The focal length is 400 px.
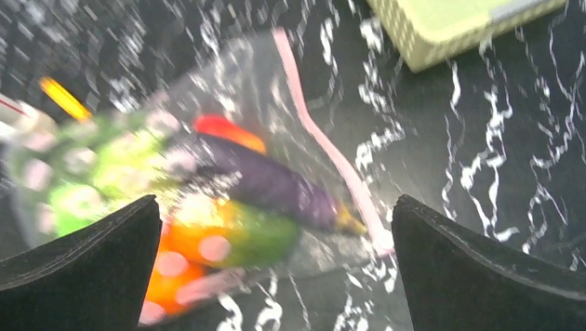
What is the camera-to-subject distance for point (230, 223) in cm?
35.1

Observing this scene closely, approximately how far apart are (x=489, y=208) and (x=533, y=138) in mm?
90

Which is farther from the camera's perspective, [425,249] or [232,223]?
[232,223]

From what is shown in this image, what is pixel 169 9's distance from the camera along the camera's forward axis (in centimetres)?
50.0

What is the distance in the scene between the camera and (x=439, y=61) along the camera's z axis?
0.45 metres

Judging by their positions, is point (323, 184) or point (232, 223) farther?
point (323, 184)

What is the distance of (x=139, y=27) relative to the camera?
1.631ft

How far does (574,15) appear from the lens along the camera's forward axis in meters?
0.45

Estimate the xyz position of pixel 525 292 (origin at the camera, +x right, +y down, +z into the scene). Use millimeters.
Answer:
(39, 22, 70)

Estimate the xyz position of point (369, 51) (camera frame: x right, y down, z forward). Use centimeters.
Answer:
(8.8, -13.1, 46.3)

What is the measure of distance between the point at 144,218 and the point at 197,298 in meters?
0.27

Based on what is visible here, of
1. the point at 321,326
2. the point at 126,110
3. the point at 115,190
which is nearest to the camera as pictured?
the point at 115,190

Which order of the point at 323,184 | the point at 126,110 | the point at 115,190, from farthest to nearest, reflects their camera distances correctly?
the point at 126,110 → the point at 323,184 → the point at 115,190

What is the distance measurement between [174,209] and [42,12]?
0.38 metres

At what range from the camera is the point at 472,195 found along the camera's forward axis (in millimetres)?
414

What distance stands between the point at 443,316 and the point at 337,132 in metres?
0.35

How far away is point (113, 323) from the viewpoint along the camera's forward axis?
0.351 feet

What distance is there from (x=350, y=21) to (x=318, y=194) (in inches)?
8.32

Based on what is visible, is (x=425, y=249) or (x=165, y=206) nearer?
(x=425, y=249)

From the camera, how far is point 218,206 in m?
0.35

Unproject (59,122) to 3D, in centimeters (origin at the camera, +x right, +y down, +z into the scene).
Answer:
(-27.8, -5.2, 46.8)

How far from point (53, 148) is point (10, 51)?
10.00 inches

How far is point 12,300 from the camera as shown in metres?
0.07
